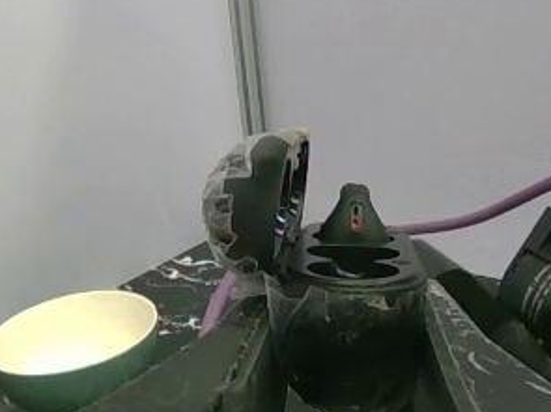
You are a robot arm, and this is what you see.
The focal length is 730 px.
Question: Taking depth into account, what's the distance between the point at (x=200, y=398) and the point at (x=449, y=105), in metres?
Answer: I get 0.86 metres.

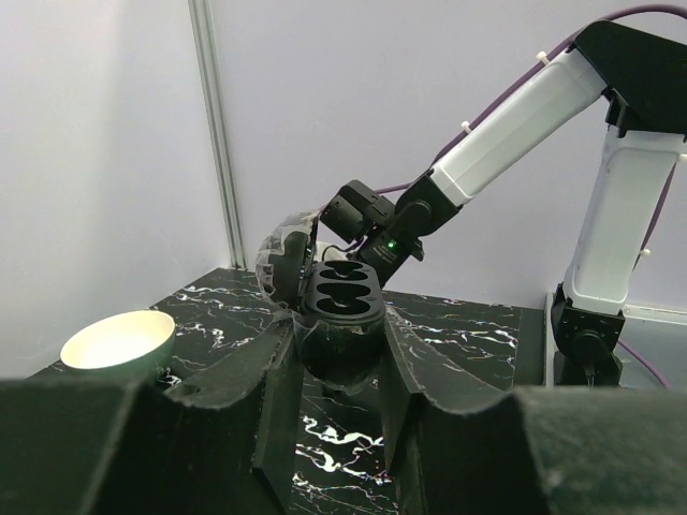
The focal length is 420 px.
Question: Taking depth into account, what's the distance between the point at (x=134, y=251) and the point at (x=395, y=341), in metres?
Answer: I get 0.83 metres.

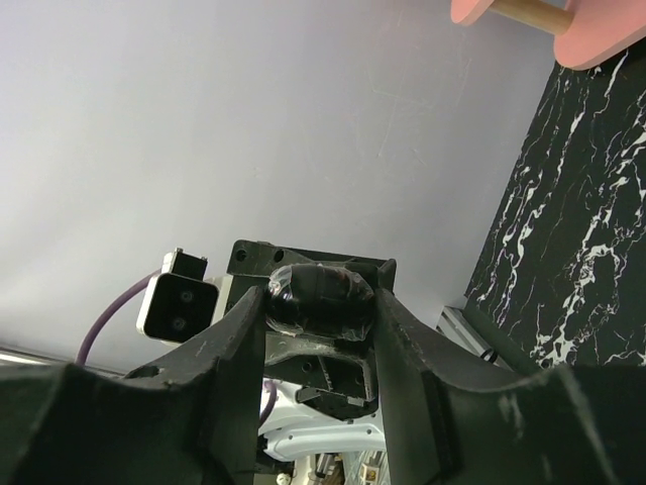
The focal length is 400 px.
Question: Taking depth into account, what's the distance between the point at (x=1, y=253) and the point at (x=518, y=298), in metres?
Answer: I get 0.85 metres.

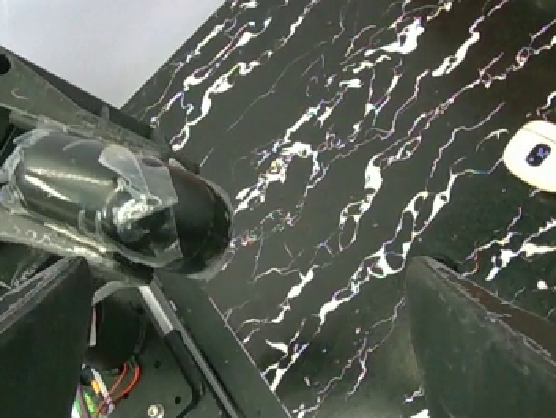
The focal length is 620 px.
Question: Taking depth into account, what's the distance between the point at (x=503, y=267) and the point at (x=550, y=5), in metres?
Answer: I get 0.23 metres.

